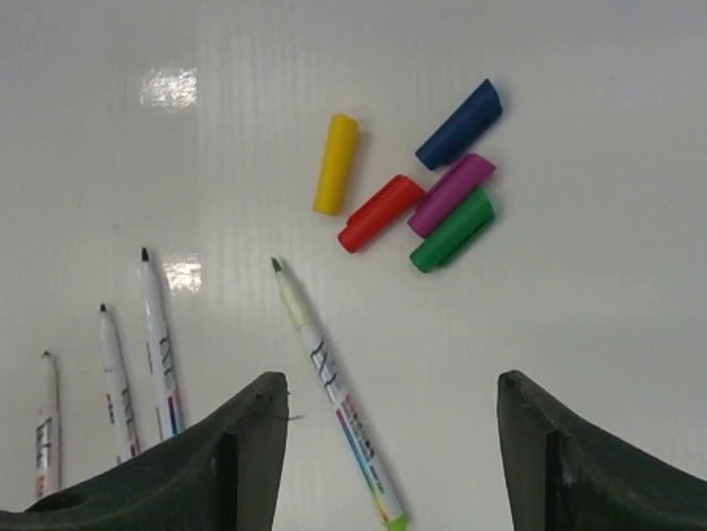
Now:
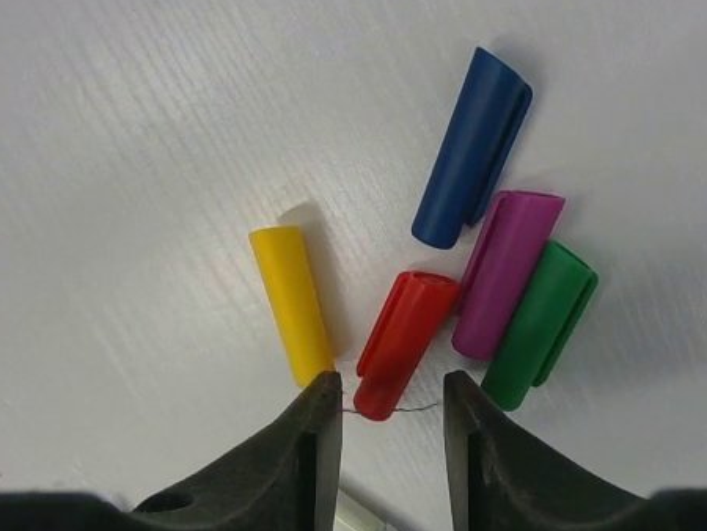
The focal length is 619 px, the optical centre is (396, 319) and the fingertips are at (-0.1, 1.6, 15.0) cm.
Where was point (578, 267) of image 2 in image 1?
[487, 206]
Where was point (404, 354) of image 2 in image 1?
[378, 219]
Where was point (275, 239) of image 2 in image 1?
[345, 125]
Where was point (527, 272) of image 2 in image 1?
[460, 199]
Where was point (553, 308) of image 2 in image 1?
[466, 224]
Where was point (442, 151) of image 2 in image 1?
[446, 121]
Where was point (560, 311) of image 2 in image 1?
[469, 227]
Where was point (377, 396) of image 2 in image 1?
[352, 236]
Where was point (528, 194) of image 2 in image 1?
[479, 158]
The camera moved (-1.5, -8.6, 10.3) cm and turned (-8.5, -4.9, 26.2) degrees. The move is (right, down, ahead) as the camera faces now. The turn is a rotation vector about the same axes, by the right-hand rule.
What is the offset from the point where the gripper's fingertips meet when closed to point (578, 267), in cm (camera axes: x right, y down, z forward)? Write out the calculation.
Same point in image 1: (487, 206)
Lens distortion: small
Corrected for the turn = (487, 206) rotated by (8.5, 4.9, -26.2) degrees = (461, 66)
Disparity in y = 66 - 267 = -201 px
Pixels from centre = 66 - 319 = -253 px
Depth = (focal length * move down - pixels from centre * move ahead) / disparity = (619 * (-8.6) - (-253) * 10.3) / (-201) = (-5323.4 - (-2605.9)) / (-201) = -2717.5 / (-201) = 13.5 cm
Right of the camera = (x - centre x) * depth / focal length = (578 - 396) * 13.5 / 619 = 4.0 cm
Down from the camera = (y - centre y) * depth / focal length = (267 - 319) * 13.5 / 619 = -1.1 cm
From the fingertips = (right, down, depth) - fingertips = (4.0, -1.1, 13.5) - (-0.1, 1.6, 15.0) = (4.1, -2.7, -1.5) cm
Between the fingers? no
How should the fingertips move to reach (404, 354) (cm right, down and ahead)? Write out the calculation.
Same point in image 1: (378, 219)
Lens distortion: small
Corrected for the turn = (378, 219) rotated by (8.5, 4.9, -26.2) degrees = (365, 132)
Disparity in y = 132 - 354 = -222 px
Pixels from centre = 132 - 319 = -187 px
Depth = (focal length * move down - pixels from centre * move ahead) / disparity = (619 * (-8.6) - (-187) * 10.3) / (-222) = (-5323.4 - (-1926.1)) / (-222) = -3397.3 / (-222) = 15.3 cm
Right of the camera = (x - centre x) * depth / focal length = (404 - 396) * 15.3 / 619 = 0.2 cm
Down from the camera = (y - centre y) * depth / focal length = (354 - 319) * 15.3 / 619 = 0.9 cm
From the fingertips = (right, down, depth) - fingertips = (0.2, 0.9, 15.3) - (-0.1, 1.6, 15.0) = (0.3, -0.7, 0.3) cm
Between the fingers? maybe
